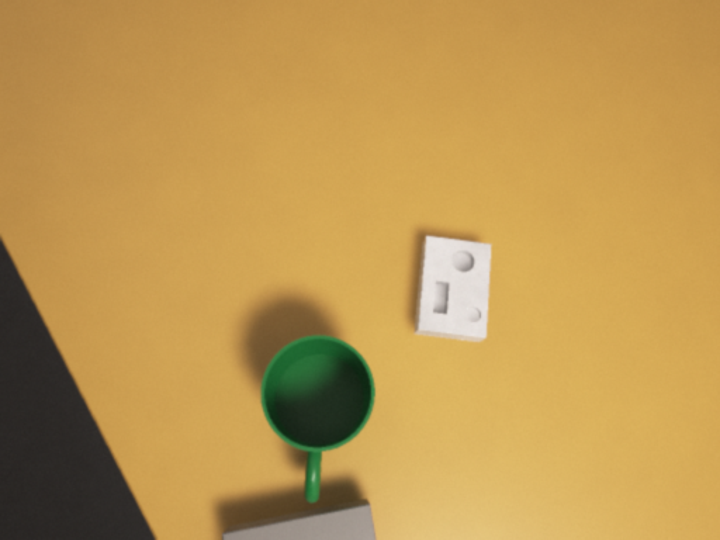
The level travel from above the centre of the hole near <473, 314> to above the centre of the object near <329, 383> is 14 cm.
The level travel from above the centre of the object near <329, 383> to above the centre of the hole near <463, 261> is 16 cm.
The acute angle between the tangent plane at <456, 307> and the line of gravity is 89 degrees.
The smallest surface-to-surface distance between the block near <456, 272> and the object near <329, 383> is 5 cm.
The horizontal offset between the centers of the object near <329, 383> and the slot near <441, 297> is 12 cm.
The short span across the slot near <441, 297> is 1 cm.
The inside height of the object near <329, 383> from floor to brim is 7 cm.
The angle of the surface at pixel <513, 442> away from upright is 90 degrees.
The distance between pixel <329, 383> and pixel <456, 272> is 13 cm.
